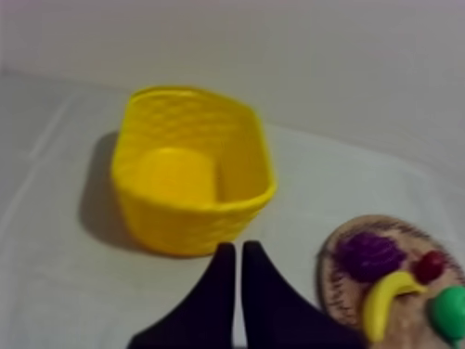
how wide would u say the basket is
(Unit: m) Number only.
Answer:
0.192
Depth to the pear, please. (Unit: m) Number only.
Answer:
0.431
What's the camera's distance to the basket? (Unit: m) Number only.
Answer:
0.564
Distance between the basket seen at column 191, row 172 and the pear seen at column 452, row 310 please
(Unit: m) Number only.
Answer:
0.459
